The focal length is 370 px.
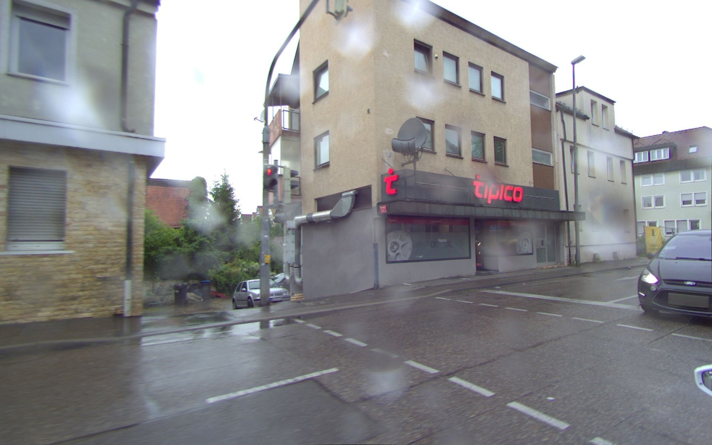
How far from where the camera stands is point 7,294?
21.2 feet

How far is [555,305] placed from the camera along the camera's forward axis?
791cm

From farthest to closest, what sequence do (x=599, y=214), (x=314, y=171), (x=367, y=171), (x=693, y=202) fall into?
(x=693, y=202) > (x=599, y=214) > (x=314, y=171) > (x=367, y=171)

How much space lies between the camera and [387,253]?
11758 mm

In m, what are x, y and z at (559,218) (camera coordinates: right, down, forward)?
(10.05, -0.31, 18.30)

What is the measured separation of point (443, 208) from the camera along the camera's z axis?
11.7 m

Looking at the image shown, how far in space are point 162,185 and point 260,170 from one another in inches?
1550

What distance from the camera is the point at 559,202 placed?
18.4 metres

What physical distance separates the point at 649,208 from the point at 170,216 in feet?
188

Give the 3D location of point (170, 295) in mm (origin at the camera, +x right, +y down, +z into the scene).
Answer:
(-10991, 3943, 21355)

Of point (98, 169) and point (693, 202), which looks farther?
point (693, 202)

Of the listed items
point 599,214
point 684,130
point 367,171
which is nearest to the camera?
point 367,171

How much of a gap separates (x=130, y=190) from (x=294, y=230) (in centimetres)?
1057

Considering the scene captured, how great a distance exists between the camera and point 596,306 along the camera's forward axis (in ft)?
24.9

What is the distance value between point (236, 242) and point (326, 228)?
76.8 ft

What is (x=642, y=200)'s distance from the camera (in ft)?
165

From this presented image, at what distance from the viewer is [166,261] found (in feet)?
72.0

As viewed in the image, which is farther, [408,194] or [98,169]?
[408,194]

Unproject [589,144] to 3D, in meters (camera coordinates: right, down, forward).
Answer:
(12.83, -4.32, 20.34)

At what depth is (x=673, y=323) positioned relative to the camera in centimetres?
616

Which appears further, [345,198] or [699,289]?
[345,198]

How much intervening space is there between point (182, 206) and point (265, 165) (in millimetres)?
36833

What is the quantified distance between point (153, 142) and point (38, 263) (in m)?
2.97
